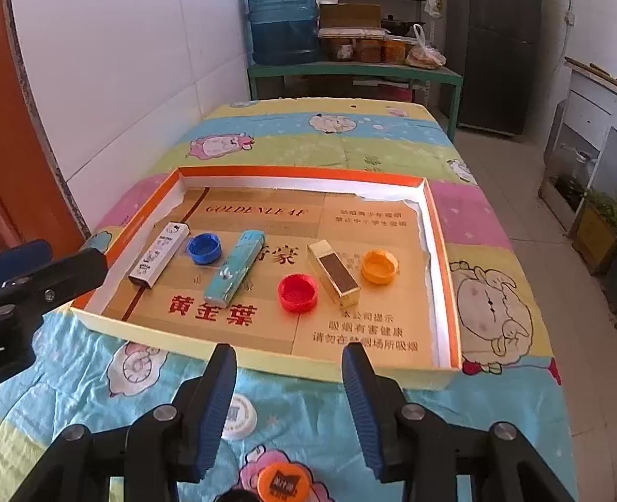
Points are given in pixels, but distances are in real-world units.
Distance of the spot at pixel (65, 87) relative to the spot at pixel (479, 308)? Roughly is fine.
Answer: 500 mm.
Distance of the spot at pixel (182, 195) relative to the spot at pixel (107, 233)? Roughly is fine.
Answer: 107 mm.
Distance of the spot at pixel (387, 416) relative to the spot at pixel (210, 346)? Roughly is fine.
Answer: 145 mm.
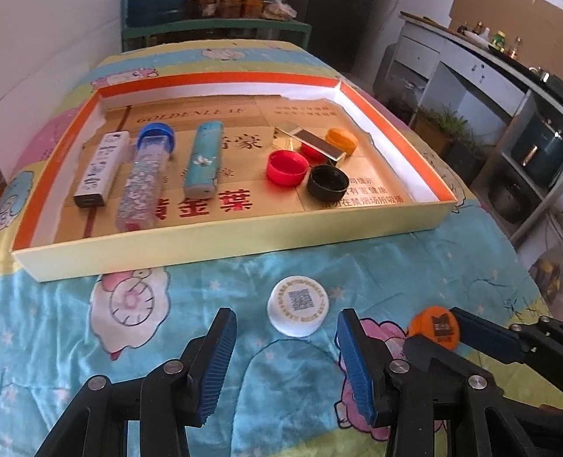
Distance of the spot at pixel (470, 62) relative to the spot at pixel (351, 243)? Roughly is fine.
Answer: 1309 mm.
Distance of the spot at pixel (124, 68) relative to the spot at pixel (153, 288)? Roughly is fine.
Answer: 465 mm.
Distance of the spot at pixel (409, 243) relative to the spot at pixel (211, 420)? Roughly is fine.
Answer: 169 mm.
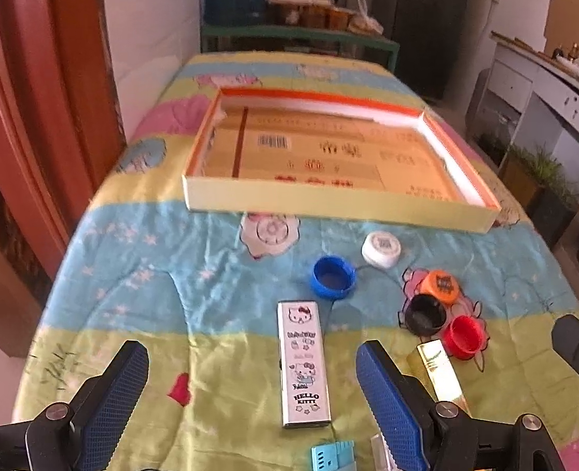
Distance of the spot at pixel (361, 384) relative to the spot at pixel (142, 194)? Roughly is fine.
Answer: 246 mm.
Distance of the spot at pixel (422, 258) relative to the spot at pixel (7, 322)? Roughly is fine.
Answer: 734 mm.
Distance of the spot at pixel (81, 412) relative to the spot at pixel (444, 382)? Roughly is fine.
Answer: 186 mm.
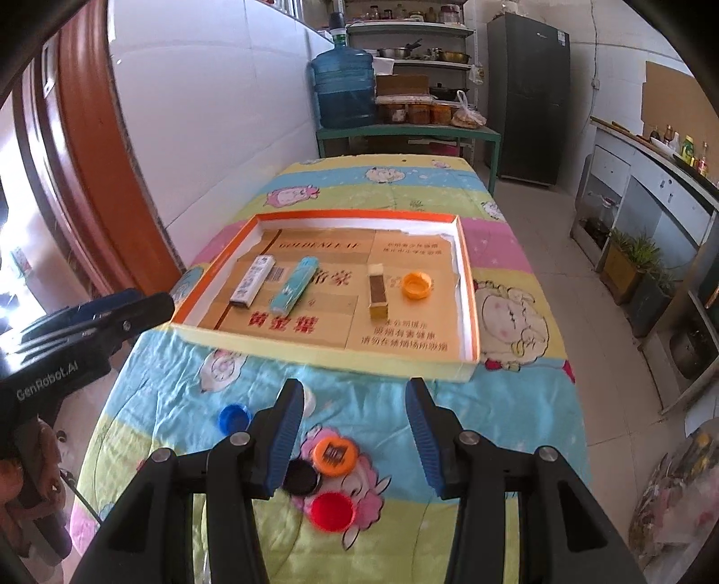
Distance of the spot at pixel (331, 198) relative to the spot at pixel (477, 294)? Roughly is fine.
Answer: 321 mm.
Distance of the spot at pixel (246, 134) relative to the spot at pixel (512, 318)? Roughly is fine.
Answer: 637 mm.
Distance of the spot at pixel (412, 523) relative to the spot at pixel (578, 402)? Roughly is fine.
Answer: 178 mm.
